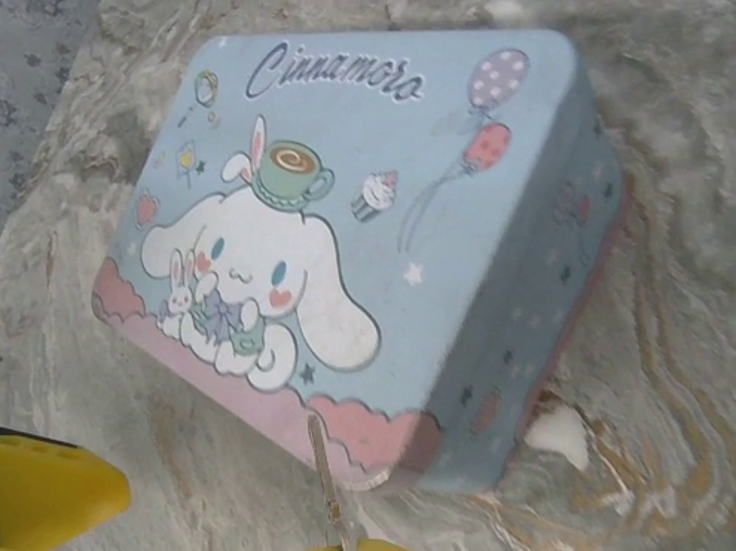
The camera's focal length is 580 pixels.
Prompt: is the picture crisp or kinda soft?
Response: it's kinda soft and a bit blurry, with slightly washed-out colors.

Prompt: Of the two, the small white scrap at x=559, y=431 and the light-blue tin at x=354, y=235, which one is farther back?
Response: Of the small white scrap at x=559, y=431 and the light-blue tin at x=354, y=235, the one farther from the camera is the small white scrap.

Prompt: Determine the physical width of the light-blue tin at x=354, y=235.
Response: The estimated width of the light-blue tin at x=354, y=235 is 0.128 metres.

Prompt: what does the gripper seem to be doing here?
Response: it seems to be reaching toward a decorated box, maybe to open or move it.

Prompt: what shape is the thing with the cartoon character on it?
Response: it's a rectangular box with rounded corners.

